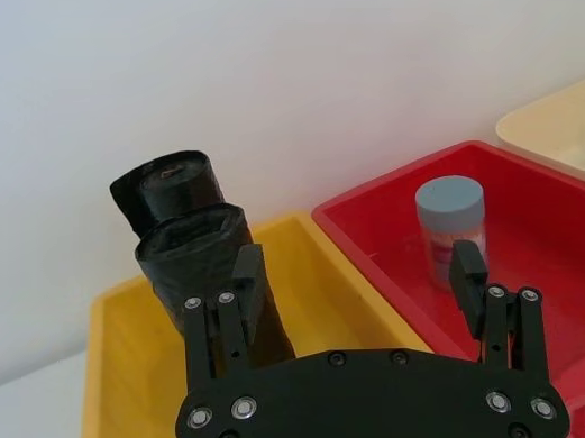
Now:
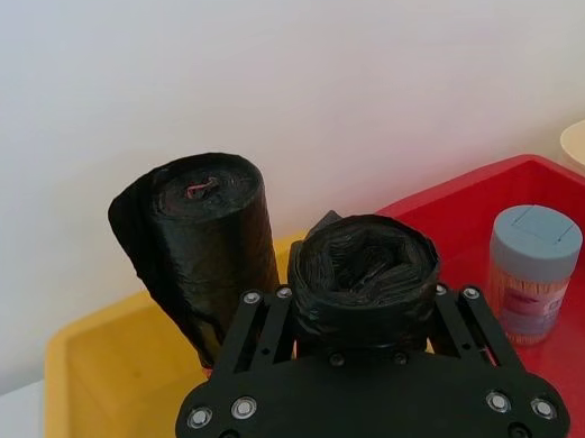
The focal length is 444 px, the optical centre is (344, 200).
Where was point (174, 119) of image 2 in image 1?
[169, 138]
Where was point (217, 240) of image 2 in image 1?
[178, 201]
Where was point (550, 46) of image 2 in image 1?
[483, 49]
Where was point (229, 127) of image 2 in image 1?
[211, 141]
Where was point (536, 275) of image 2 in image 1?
[447, 227]
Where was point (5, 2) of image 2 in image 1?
[51, 72]
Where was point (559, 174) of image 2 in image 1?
[491, 153]
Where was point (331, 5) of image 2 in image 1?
[276, 43]
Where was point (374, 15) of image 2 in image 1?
[313, 45]
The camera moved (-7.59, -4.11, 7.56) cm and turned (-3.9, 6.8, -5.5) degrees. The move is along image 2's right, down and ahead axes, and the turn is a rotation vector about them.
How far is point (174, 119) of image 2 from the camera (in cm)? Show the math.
Match in image 1: (169, 138)
Lens distortion: small
Without the rotation = (169, 138) rotated by (3.9, -6.8, 5.5) degrees = (111, 82)
Shift in x = 111 - 174 = -63 px
Pixels from centre = 111 - 344 = -233 px
Depth = (focal length * move right - pixels from centre * move ahead) / shift = (444 * (-7.59) - (-233) * 7.56) / (-63) = (-3369.96 - (-1761.48)) / (-63) = -1608.48 / (-63) = 25.5 cm
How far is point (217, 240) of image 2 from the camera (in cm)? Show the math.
Match in image 1: (178, 201)
Lens distortion: small
Without the rotation = (178, 201) rotated by (3.9, -6.8, 5.5) degrees = (116, 150)
Shift in x = 116 - 217 = -101 px
Pixels from centre = 116 - 344 = -228 px
Depth = (focal length * move right - pixels from centre * move ahead) / shift = (444 * (-7.59) - (-228) * 7.56) / (-101) = (-3369.96 - (-1723.68)) / (-101) = -1646.28 / (-101) = 16.3 cm
